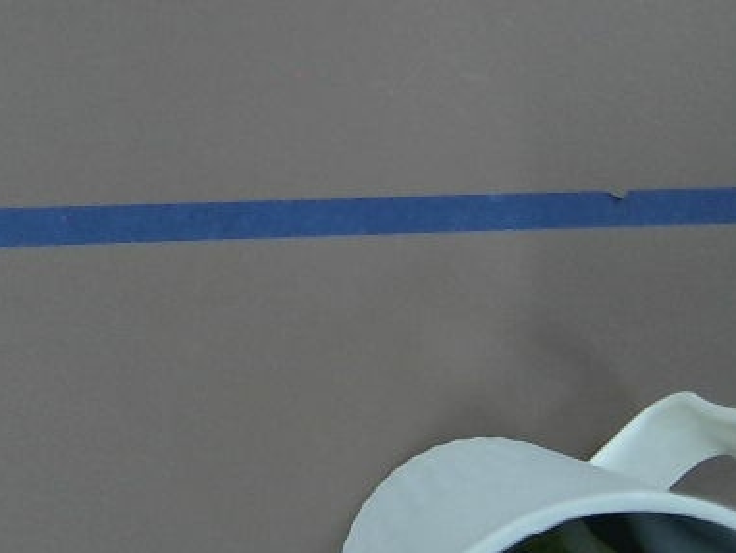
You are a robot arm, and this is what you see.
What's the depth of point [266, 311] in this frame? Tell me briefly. Point [266, 311] appears at a camera distance of 233 mm.
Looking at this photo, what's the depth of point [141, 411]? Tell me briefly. From the lens, point [141, 411] is about 228 mm away.
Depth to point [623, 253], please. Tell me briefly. The camera is separated from point [623, 253] by 243 mm.
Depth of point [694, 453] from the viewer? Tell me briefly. The depth of point [694, 453] is 237 mm.
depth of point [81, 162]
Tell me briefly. Looking through the camera, point [81, 162] is about 230 mm away.
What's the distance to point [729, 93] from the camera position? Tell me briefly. The z-distance from the camera to point [729, 93] is 248 mm.
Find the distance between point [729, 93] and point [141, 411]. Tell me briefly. The direct distance between point [729, 93] and point [141, 411] works out to 179 mm.
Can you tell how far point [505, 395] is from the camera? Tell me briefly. Point [505, 395] is at a depth of 238 mm.
